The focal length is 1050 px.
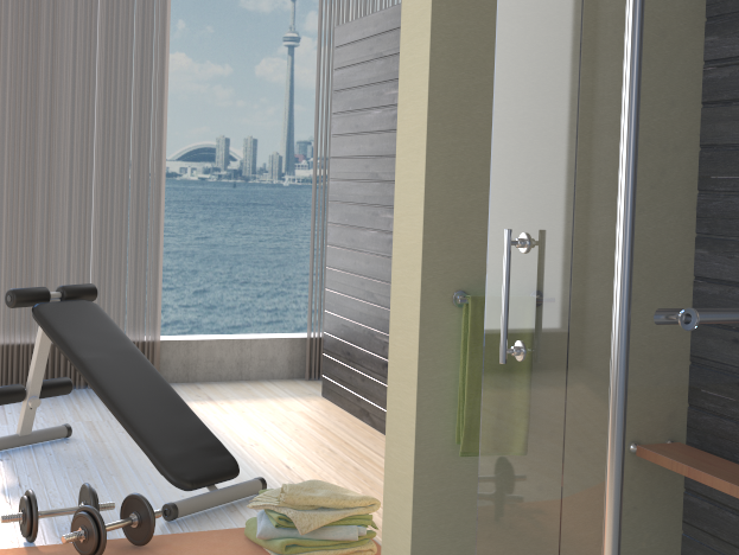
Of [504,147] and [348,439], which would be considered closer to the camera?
[504,147]

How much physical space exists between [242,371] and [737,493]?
4653 mm

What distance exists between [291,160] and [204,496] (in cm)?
3218

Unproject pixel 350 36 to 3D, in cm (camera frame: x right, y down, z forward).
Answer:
(-11, -133, 574)

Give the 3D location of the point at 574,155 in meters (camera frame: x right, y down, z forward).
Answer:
(0.42, -0.25, 2.14)

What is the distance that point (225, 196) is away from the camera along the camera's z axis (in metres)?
36.2

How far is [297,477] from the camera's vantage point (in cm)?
450

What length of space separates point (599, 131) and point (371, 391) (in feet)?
11.6

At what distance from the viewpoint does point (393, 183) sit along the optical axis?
5.19 meters

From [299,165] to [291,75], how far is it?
10.1 ft

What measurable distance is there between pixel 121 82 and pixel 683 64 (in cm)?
455

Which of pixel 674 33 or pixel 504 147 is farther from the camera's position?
pixel 504 147

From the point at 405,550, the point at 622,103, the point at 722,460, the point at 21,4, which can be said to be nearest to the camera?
the point at 622,103

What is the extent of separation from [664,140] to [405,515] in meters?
1.34

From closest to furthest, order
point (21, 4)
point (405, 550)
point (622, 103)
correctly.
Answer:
point (622, 103) < point (405, 550) < point (21, 4)

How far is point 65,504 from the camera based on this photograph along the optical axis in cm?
402

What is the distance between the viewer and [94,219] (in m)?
6.04

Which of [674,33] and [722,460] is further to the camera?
[722,460]

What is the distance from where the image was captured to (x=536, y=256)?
2.29m

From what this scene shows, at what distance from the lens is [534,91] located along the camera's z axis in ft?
7.51

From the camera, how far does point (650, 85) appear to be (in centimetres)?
199

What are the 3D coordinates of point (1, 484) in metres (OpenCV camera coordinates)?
(-1.46, 0.82, 4.24)

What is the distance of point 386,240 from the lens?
5273 mm
